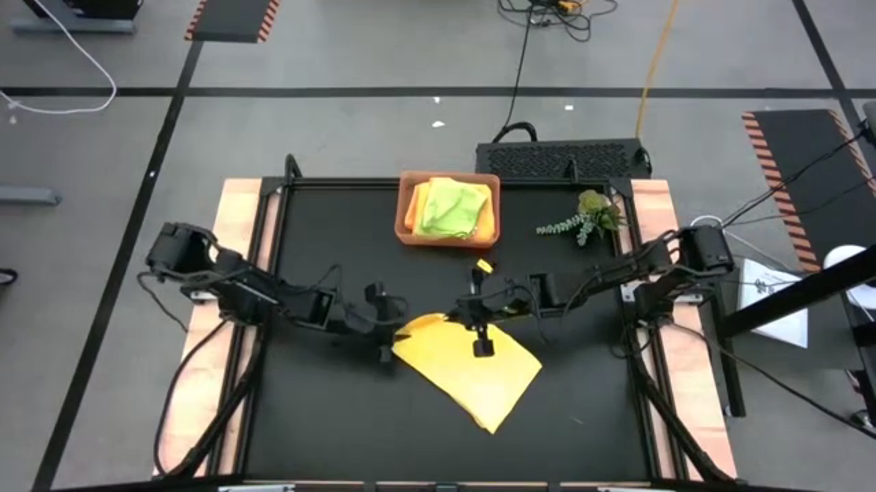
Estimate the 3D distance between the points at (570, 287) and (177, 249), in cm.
64.6
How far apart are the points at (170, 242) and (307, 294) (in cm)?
24.4
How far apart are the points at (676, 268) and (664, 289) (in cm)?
17.6
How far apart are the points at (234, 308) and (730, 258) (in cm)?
89.0
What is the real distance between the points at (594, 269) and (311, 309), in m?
0.519
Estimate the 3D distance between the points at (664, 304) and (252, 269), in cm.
78.1
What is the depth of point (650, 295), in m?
0.887
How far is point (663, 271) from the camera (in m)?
0.677
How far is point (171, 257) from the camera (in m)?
0.669
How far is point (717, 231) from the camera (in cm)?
67.7
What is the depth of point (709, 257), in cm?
66.5
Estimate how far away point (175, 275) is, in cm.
66.9
